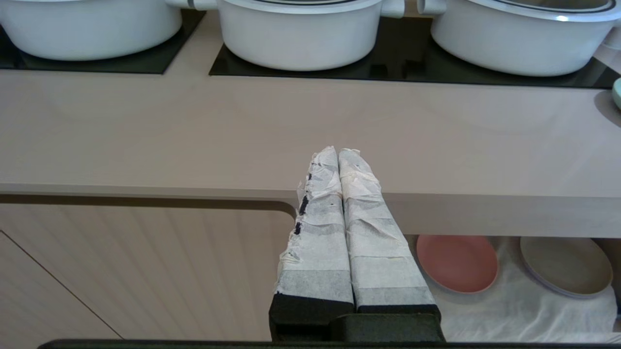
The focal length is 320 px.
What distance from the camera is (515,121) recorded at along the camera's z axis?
49.6cm

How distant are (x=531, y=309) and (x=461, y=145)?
21.01 inches

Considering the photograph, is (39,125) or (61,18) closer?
(39,125)

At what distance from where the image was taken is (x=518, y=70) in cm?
58.2

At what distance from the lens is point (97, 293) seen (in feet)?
1.855

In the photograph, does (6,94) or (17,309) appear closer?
(6,94)

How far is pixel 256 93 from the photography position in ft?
1.718

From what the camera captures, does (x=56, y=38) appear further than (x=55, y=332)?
No

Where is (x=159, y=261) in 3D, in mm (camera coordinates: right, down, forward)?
(-235, 127, 482)

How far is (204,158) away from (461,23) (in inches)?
21.15

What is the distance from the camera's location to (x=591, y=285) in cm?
74.3

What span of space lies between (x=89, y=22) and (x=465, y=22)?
666 millimetres

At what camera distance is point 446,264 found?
2.552 feet

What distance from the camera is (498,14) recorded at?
21.08 inches

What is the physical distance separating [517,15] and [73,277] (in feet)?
2.821

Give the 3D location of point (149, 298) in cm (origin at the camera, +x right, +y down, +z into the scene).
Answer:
(-30.2, 22.0, 57.8)

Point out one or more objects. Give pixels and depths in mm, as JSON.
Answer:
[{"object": "beige plate", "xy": [564, 267], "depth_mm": 766}, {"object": "pink plate", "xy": [456, 263], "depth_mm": 781}]

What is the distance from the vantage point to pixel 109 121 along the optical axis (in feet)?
1.514
